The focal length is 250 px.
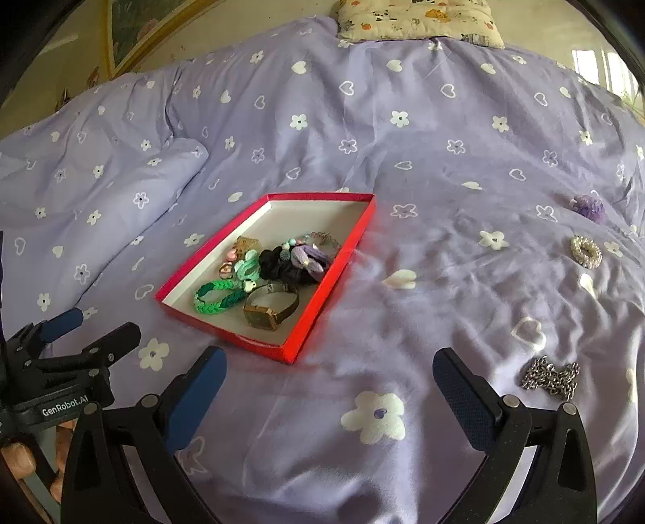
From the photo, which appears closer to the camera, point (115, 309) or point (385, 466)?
point (385, 466)

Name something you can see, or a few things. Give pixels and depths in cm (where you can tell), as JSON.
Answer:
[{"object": "shallow red cardboard tray", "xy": [304, 331], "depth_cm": 20.8}, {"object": "silver chain", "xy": [550, 377]}, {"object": "lilac flowered duvet", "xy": [403, 133], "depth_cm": 47.1}]

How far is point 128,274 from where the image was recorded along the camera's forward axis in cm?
36.6

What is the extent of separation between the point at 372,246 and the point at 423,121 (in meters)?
0.38

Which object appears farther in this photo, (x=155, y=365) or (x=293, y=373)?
(x=155, y=365)

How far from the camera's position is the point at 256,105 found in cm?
52.4

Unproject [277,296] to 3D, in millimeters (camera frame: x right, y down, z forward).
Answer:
(-55, 21, 267)

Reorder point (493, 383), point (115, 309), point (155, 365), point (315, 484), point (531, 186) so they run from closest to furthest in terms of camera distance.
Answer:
point (315, 484) → point (493, 383) → point (155, 365) → point (115, 309) → point (531, 186)

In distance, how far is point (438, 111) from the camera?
1.419 feet

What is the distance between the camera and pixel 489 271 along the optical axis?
0.23 meters

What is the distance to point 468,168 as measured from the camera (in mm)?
400

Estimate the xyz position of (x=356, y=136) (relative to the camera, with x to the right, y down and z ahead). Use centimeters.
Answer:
(6.6, -32.1, 50.2)

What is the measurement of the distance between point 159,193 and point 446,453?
749 mm

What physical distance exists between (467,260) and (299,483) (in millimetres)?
262

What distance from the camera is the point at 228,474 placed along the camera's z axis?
0.11 metres

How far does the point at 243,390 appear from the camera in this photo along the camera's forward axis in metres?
0.17

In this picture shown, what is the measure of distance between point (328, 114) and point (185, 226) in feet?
1.36

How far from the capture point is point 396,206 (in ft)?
1.22
